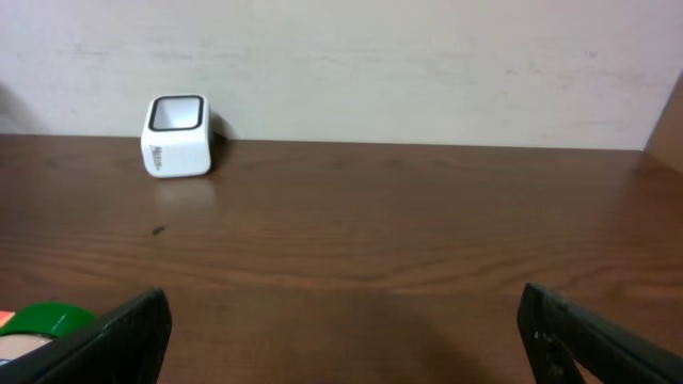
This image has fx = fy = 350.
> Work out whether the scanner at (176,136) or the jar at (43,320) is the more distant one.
scanner
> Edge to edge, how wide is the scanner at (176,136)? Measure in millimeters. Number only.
90
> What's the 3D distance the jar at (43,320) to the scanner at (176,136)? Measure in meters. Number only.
0.303
